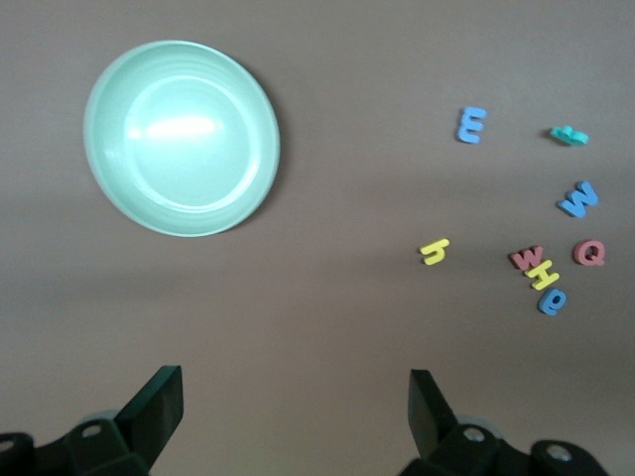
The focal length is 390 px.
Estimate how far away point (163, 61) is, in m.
0.395
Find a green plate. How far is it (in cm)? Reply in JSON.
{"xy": [182, 138], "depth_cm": 42.0}
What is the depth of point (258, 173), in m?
0.423
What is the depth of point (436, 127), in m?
0.432
